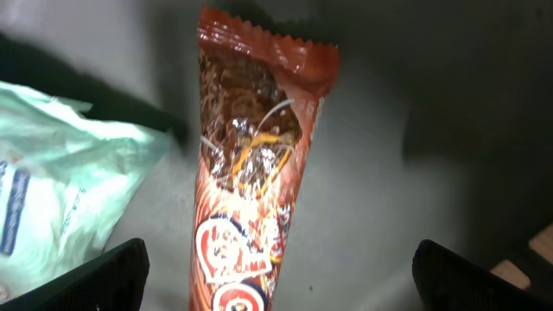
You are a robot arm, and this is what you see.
Operator: So if I just push forward from here, do I pass within 3 centimeters of the teal packet? True or false?
Robot: false
Operator: what in-plane offset gets the end effector aligned with the red glossy snack bar wrapper in the wrist cam view
Answer in a sentence.
Robot: The gripper is lined up with the red glossy snack bar wrapper once it moves 0.2 centimeters left and 5.7 centimeters up.
